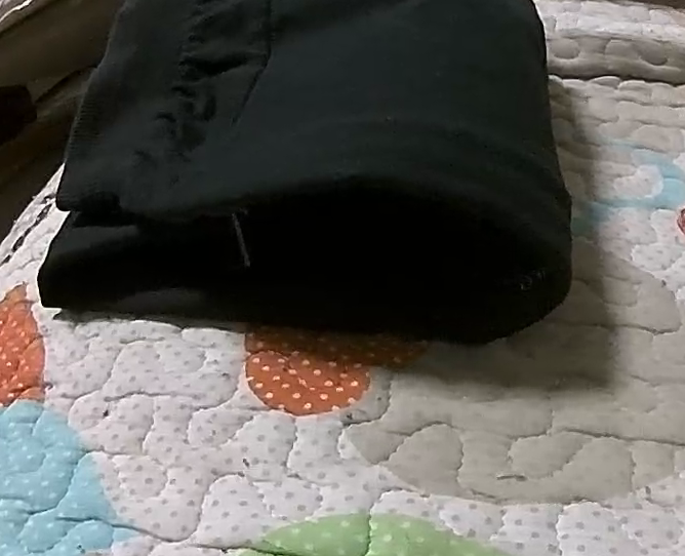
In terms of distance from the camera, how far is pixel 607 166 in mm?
259

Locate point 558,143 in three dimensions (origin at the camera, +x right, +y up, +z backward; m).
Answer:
(0.096, 0.065, -0.276)

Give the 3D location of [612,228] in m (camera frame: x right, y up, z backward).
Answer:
(0.103, 0.022, -0.229)

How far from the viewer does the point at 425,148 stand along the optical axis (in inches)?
6.49

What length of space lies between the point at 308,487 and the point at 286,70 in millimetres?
147

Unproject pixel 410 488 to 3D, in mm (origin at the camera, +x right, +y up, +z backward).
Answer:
(17, -55, -157)

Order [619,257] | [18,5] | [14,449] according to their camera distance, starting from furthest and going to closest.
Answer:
[18,5], [619,257], [14,449]

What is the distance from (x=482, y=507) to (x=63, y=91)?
1.622 m

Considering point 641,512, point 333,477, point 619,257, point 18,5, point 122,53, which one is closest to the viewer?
point 641,512

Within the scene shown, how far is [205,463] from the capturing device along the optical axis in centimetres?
17.3

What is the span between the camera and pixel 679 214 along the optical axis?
230 mm

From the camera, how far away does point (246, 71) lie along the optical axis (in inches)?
9.36

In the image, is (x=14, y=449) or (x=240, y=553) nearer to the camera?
(x=240, y=553)

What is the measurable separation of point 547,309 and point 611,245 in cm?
6.4

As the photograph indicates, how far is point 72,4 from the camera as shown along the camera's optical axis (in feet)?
1.822

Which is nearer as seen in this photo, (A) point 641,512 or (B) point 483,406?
(A) point 641,512

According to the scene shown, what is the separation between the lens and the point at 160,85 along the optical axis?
0.238m

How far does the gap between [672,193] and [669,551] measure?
0.539 ft

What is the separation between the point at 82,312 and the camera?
23.0cm

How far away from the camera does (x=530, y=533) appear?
142 mm

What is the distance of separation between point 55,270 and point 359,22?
0.466ft

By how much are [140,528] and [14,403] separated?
8.2cm

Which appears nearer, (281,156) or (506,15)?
(281,156)
